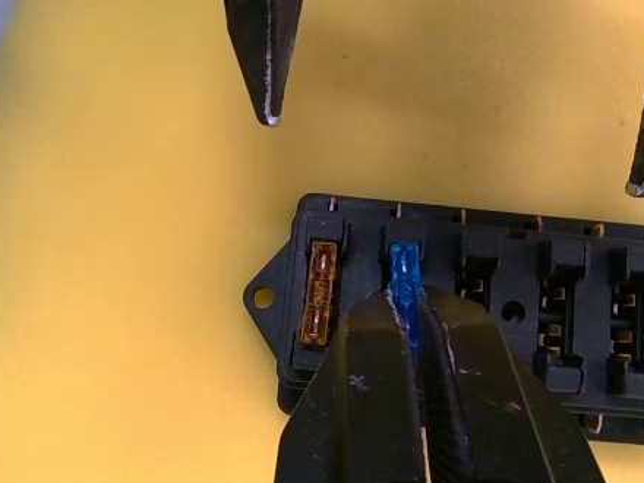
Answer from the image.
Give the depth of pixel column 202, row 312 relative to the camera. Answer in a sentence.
Pixel column 202, row 312 is at a depth of 13.9 cm.
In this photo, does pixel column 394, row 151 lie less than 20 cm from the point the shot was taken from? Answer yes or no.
Yes.
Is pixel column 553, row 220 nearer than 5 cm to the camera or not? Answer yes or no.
No.
